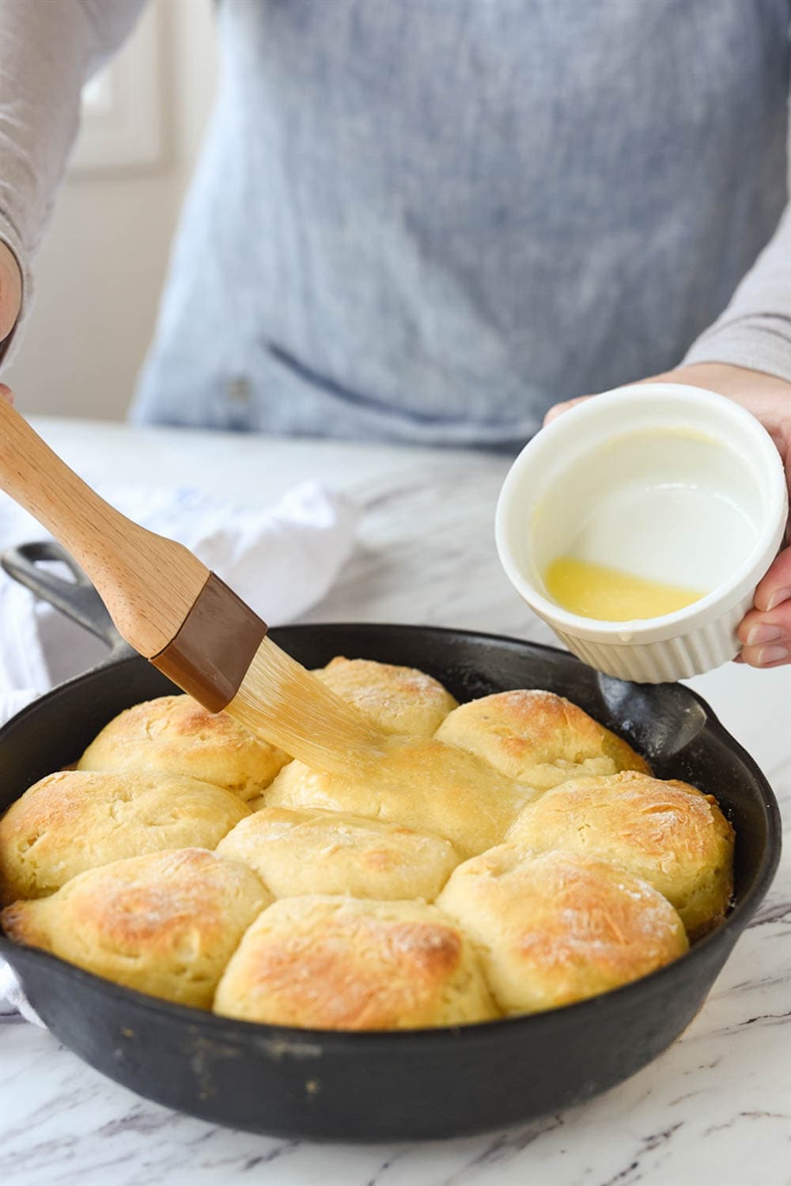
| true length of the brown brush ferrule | 3.8 cm. |
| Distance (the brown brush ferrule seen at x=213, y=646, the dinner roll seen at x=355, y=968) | 13.0 cm. |
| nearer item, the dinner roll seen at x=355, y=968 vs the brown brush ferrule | The dinner roll. |
